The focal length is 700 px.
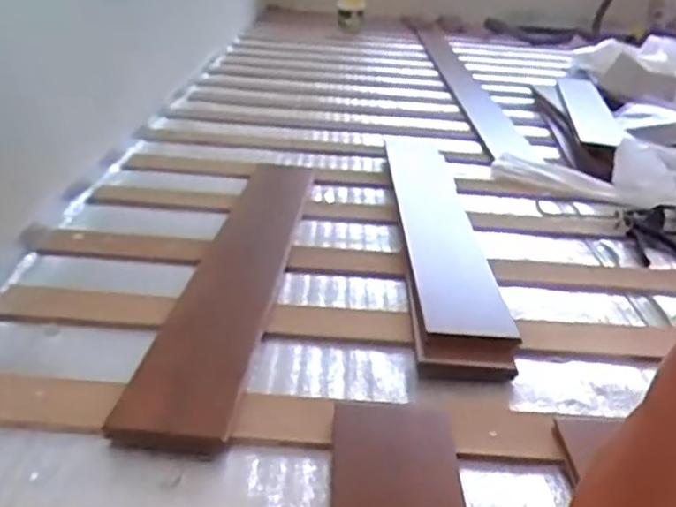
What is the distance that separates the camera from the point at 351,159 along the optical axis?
176.5cm

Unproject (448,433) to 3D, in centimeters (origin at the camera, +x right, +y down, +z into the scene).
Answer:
(12.4, 20.1, 77.9)

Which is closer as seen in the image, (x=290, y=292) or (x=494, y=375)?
(x=494, y=375)

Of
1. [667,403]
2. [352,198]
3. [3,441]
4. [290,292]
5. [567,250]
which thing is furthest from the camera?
[352,198]

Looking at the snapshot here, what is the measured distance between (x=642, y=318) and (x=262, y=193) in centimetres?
78.2

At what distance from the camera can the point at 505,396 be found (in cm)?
85.5

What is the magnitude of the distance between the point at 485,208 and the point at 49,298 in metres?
0.93

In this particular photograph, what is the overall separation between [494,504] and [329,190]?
942mm

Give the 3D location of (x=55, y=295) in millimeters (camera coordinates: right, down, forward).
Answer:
(-405, 60, 996)

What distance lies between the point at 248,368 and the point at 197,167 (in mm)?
874

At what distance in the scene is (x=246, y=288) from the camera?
1107 mm

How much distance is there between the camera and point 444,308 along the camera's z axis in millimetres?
1520

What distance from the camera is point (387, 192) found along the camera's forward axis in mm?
1549

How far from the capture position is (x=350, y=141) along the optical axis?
6.502 ft

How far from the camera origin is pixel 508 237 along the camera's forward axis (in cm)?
135.8

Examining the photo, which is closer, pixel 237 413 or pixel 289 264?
pixel 237 413

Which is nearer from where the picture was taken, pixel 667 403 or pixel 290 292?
pixel 667 403

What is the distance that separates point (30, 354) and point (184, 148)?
991 millimetres

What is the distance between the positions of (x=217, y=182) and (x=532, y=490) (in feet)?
3.24

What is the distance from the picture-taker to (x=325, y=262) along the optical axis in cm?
119.7

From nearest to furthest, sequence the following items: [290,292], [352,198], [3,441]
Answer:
[3,441], [290,292], [352,198]

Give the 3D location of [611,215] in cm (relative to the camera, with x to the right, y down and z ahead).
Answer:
(56.2, -7.9, 143.2)

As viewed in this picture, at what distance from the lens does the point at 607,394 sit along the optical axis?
34.92 inches
